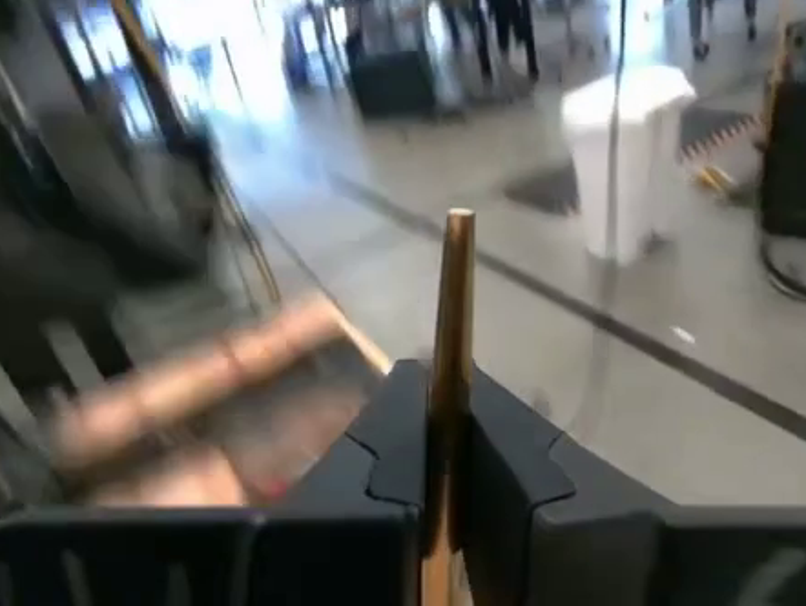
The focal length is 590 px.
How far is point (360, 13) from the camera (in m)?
4.87
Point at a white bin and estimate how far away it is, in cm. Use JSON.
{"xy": [657, 94], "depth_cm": 197.8}
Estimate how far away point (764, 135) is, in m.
1.93
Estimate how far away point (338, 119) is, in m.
5.23
